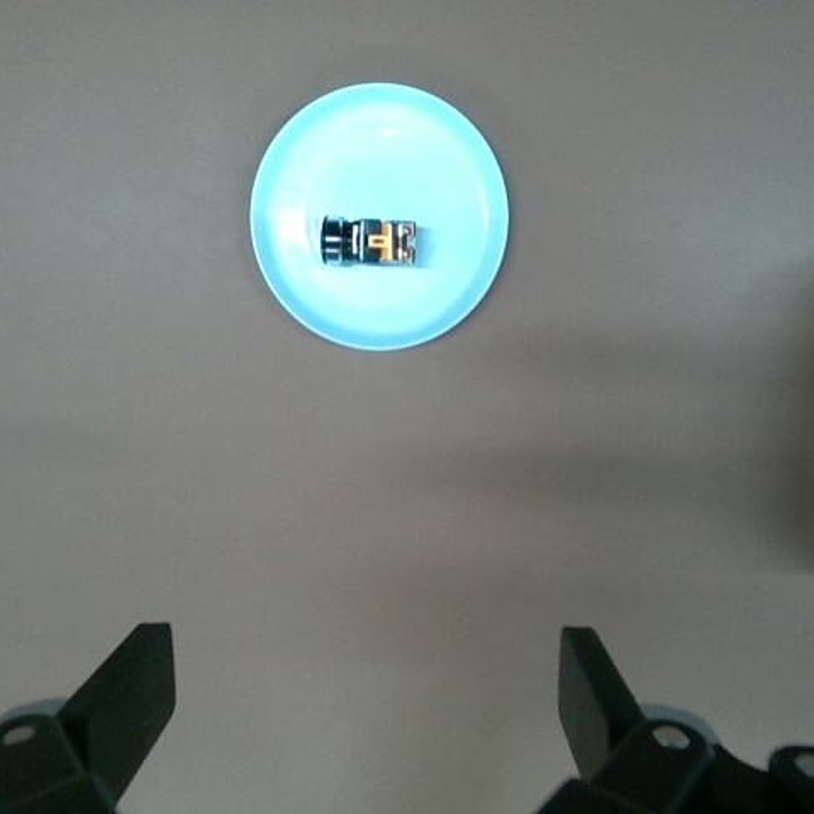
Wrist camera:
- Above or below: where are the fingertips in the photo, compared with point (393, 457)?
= Below.
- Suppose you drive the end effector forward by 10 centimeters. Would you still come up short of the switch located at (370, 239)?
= Yes.
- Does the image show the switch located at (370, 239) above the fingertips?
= Yes.
